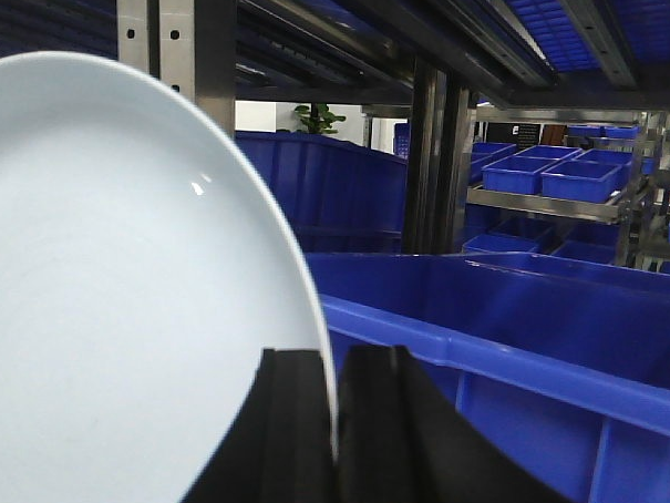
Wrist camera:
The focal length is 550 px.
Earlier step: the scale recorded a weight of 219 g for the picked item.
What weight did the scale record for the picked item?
The scale recorded 219 g.
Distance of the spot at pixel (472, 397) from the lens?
0.291 m
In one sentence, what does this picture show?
It shows a close-up of a white, plate-like object held near a gripper, in front of blue bins and metal racks.
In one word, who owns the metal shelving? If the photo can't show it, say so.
Unknown
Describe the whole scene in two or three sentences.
A smooth, round white object, which looks like a plate, fills the left side of the view, with dark gripper fingers at the bottom edge. Behind it are large blue bins and metal shelving that holds more blue containers. A green plant shows against a white wall in the background.
